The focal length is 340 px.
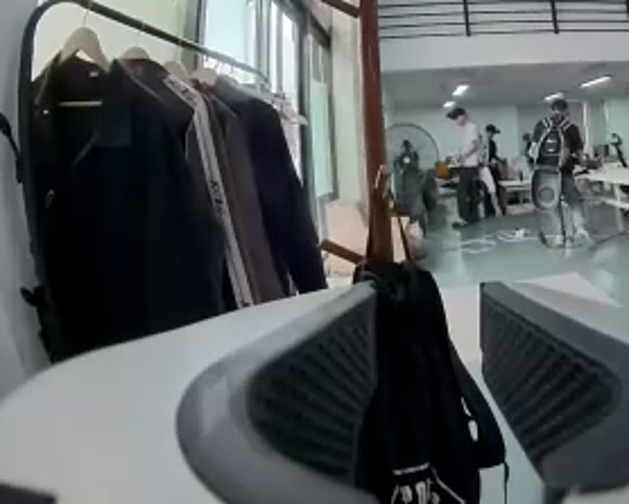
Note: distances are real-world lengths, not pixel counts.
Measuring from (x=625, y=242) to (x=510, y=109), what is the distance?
3.07 metres

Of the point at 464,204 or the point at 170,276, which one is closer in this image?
the point at 170,276

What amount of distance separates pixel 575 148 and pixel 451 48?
2652 millimetres

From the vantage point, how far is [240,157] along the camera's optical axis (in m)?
0.85

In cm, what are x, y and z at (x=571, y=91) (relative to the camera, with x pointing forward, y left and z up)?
(415.5, -423.2, 244.9)

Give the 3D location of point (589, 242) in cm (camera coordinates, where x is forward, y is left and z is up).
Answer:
(277.8, -266.4, -10.8)

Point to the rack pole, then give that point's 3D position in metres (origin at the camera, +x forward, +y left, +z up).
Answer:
(369, 71), at (0.438, -0.070, 0.255)

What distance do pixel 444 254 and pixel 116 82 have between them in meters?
3.44

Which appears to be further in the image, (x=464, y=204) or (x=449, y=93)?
(x=449, y=93)

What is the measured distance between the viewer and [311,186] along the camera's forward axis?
10.299 feet

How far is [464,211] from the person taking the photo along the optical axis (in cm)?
412.7

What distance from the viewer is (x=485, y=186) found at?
392.1 cm

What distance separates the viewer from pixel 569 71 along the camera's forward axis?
3672mm

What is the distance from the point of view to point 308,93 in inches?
116.23

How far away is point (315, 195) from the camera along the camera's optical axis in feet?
10.69

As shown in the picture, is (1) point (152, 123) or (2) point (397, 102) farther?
(2) point (397, 102)

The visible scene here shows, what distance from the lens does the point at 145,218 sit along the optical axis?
1.993 ft

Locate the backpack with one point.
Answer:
[417,428]

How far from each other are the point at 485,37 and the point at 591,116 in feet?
7.84
